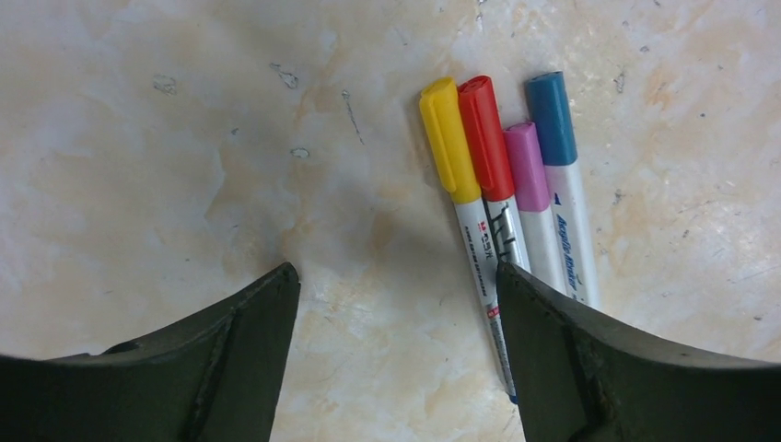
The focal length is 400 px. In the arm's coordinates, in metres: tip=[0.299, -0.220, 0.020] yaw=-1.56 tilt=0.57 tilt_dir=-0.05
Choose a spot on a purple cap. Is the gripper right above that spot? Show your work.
Purple cap: at (527, 168)
Spot straight below the gripper: (396, 265)
Offset right in the image: about 0.044 m
Offset up in the image: about 0.040 m
Image right, in the arm's axes = (cos(yaw), sin(yaw)) = (cos(-1.56), sin(-1.56)) = (0.011, -1.000)
Image up, in the arm's axes = (-sin(yaw), cos(yaw)) = (1.000, 0.011)
Move = offset right * image right + offset up * image up = 0.044 * (0.011, -1.000) + 0.040 * (1.000, 0.011) = (0.040, -0.044) m
New position = tip + move = (0.299, -0.220) + (0.040, -0.044) = (0.339, -0.264) m
Distance to move = sqrt(0.040^2 + (-0.044)^2) = 0.059 m
Lined up (within 0.02 m)? 0.059 >= 0.02, so no
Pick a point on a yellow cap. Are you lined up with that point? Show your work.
Yellow cap: at (440, 112)
Spot straight below the gripper: (396, 265)
Offset right in the image: about 0.014 m
Offset up in the image: about 0.058 m
Image right, in the arm's axes = (cos(yaw), sin(yaw)) = (cos(-1.56), sin(-1.56)) = (0.011, -1.000)
Image up, in the arm's axes = (-sin(yaw), cos(yaw)) = (1.000, 0.011)
Move = offset right * image right + offset up * image up = 0.014 * (0.011, -1.000) + 0.058 * (1.000, 0.011) = (0.058, -0.013) m
New position = tip + move = (0.299, -0.220) + (0.058, -0.013) = (0.357, -0.233) m
Distance to move = sqrt(0.058^2 + (-0.013)^2) = 0.059 m
Lined up (within 0.02 m)? 0.059 >= 0.02, so no
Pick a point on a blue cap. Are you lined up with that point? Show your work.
Blue cap: at (546, 91)
Spot straight below the gripper: (396, 265)
Offset right in the image: about 0.049 m
Offset up in the image: about 0.064 m
Image right, in the arm's axes = (cos(yaw), sin(yaw)) = (cos(-1.56), sin(-1.56)) = (0.011, -1.000)
Image up, in the arm's axes = (-sin(yaw), cos(yaw)) = (1.000, 0.011)
Move = offset right * image right + offset up * image up = 0.049 * (0.011, -1.000) + 0.064 * (1.000, 0.011) = (0.065, -0.048) m
New position = tip + move = (0.299, -0.220) + (0.065, -0.048) = (0.364, -0.268) m
Distance to move = sqrt(0.065^2 + (-0.048)^2) = 0.081 m
Lined up (within 0.02 m)? 0.081 >= 0.02, so no
